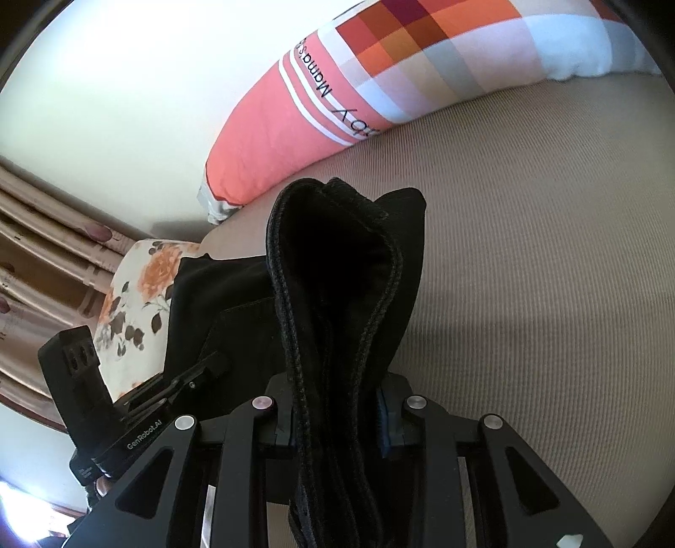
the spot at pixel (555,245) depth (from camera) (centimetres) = 12.9
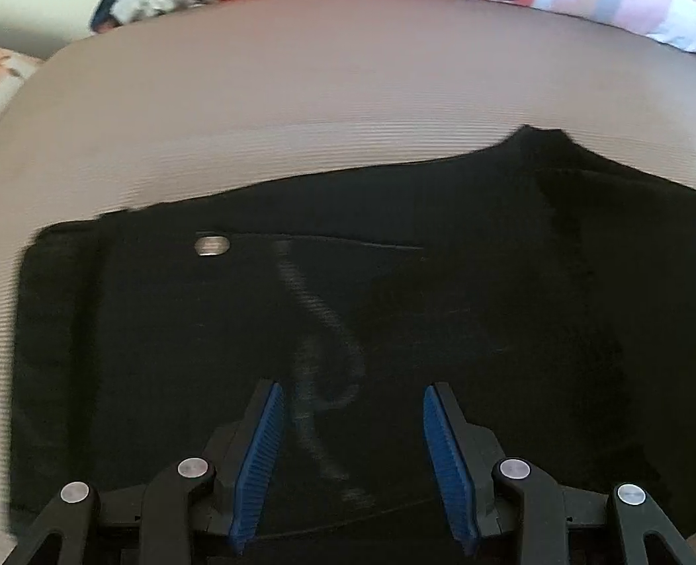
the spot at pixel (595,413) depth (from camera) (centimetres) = 14.7
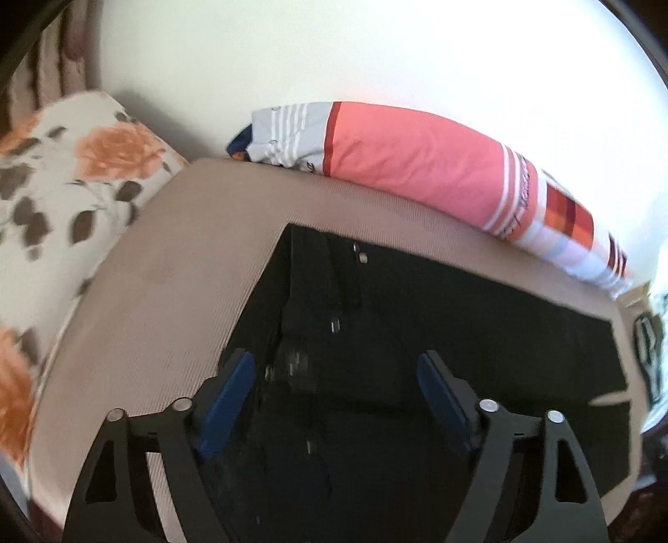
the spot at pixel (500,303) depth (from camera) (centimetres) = 31.1
